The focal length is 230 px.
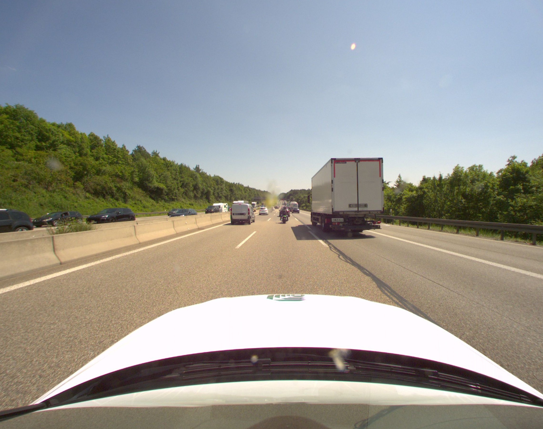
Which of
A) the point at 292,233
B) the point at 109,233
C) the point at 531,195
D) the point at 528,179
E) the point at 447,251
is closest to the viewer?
the point at 447,251

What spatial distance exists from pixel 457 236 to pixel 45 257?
52.0ft

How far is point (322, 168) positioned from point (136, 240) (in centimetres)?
1018

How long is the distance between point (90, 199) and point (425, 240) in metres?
50.8

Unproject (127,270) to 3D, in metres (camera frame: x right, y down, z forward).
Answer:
(-3.54, 1.36, 6.00)

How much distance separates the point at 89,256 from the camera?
7.72 m

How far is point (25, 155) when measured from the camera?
3641 cm

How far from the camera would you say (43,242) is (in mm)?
6512

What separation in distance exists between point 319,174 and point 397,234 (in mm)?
5890

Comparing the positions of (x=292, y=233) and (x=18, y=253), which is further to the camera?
(x=292, y=233)

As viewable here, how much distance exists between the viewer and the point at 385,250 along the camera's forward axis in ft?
24.9

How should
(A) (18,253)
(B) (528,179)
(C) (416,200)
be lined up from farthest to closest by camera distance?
(C) (416,200)
(B) (528,179)
(A) (18,253)

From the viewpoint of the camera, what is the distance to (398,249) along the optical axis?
7.84 m

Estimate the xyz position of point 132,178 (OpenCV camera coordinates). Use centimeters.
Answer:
(-3194, -834, 5507)

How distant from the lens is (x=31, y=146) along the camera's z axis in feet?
115

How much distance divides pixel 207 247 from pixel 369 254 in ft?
19.0

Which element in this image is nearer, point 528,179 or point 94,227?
point 94,227

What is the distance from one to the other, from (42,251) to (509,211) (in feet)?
91.4

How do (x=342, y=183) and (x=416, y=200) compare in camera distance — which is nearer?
(x=342, y=183)

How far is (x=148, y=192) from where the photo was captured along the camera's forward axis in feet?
208

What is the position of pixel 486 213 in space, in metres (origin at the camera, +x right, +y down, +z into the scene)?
(19.78, -0.13, 20.22)

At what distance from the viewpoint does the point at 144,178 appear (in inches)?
2370

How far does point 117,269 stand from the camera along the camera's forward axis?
20.2 feet
